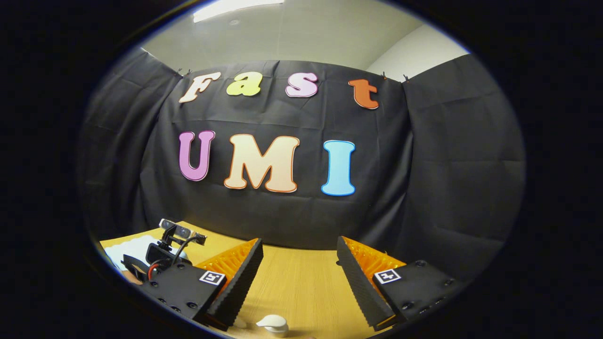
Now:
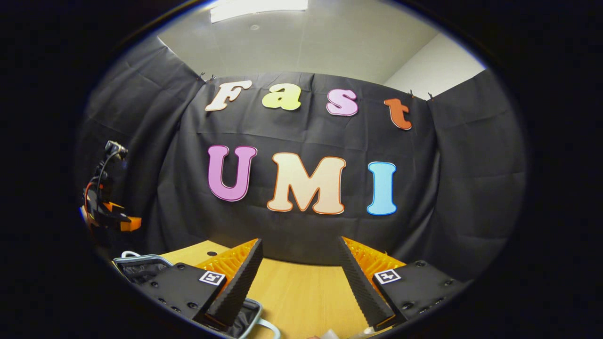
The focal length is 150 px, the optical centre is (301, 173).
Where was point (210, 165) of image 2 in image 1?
[180, 150]
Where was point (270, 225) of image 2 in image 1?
[229, 203]
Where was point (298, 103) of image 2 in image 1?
[258, 89]
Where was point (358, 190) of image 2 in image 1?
[312, 168]
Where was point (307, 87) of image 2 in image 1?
[269, 74]
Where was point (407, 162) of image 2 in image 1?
[369, 142]
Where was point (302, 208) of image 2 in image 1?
[255, 185]
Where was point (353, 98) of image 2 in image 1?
[314, 80]
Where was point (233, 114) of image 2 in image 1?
[201, 103]
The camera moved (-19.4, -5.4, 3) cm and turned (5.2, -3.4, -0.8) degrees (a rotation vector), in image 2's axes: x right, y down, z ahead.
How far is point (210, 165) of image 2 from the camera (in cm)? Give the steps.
Same point in image 1: (180, 150)
Lens distortion: too large to triangulate
Depth ≈ 71.0 cm
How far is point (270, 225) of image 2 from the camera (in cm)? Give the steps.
Same point in image 1: (229, 203)
Lens distortion: too large to triangulate
Depth ≈ 69.1 cm
